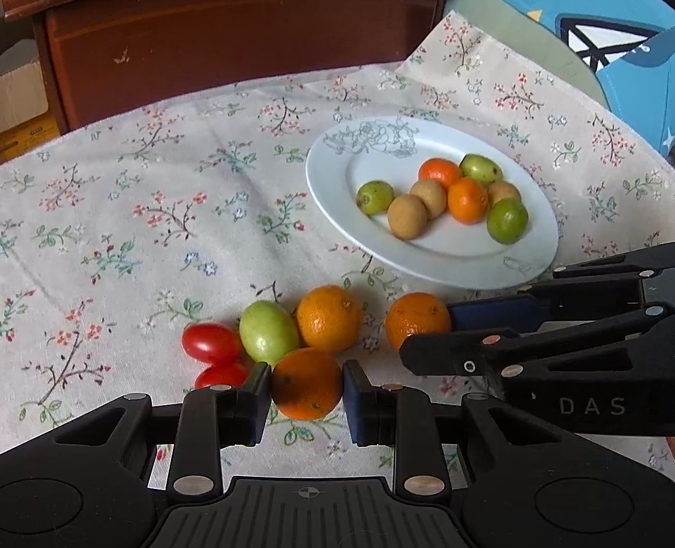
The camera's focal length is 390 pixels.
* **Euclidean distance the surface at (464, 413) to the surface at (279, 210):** 206 mm
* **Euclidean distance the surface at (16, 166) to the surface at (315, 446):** 343 mm
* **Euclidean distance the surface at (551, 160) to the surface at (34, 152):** 521 mm
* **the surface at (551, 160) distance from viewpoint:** 369 mm
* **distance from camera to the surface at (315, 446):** 170 mm
